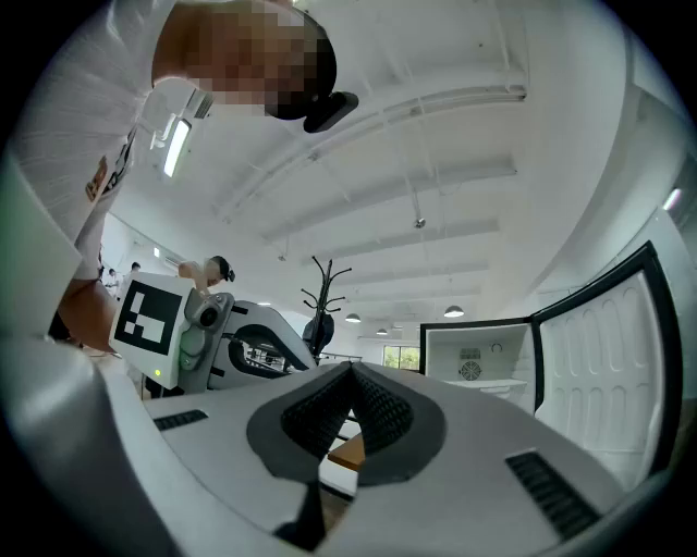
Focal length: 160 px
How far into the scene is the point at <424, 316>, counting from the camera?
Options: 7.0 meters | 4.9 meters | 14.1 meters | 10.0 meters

7.0 meters

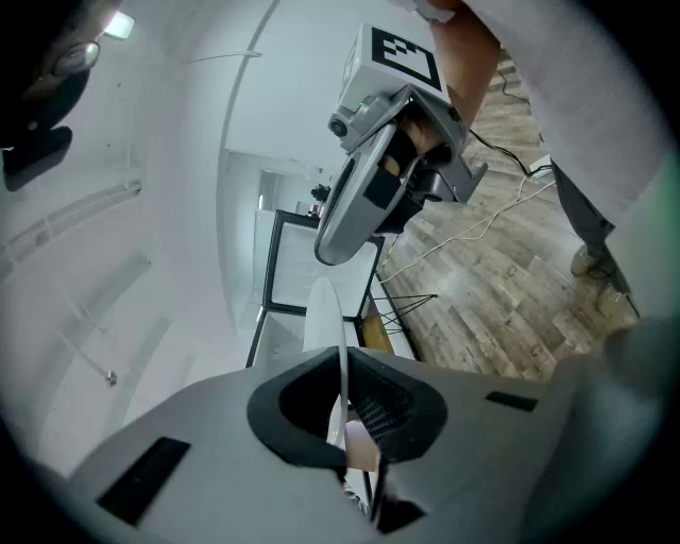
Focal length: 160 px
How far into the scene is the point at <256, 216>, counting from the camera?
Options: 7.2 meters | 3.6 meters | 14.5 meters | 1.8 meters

3.6 meters

